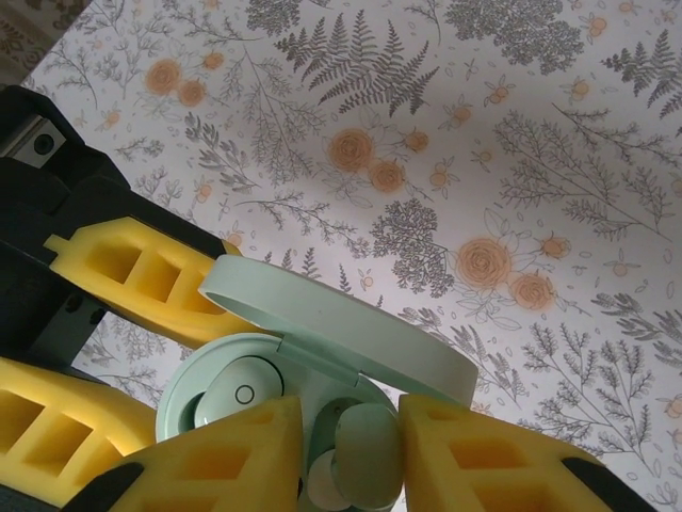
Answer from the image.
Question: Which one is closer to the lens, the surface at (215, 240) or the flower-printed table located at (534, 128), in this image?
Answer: The surface at (215, 240)

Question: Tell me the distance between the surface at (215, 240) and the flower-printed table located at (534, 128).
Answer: 31.3cm

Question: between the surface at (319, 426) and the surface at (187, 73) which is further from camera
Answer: The surface at (187, 73)

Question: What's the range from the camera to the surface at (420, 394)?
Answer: 8.6cm

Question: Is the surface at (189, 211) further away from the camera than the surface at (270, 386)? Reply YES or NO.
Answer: YES

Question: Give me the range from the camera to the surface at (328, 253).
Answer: 35.2cm

